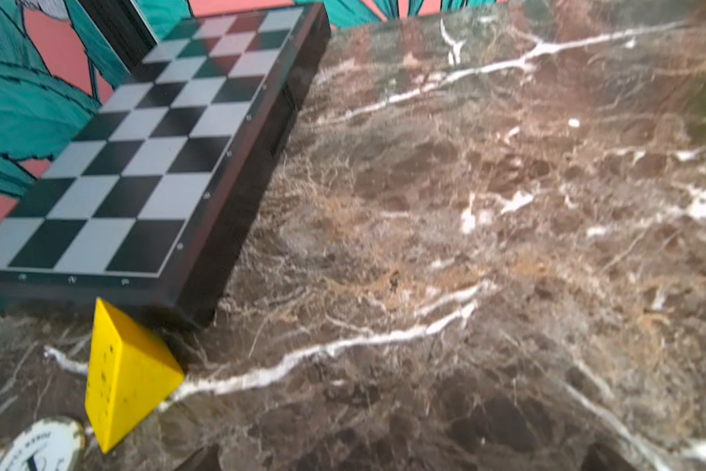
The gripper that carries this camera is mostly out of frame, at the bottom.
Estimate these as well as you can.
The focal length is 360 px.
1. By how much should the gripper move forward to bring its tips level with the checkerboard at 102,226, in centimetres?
11.9
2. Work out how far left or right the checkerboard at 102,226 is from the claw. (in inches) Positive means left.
6.2
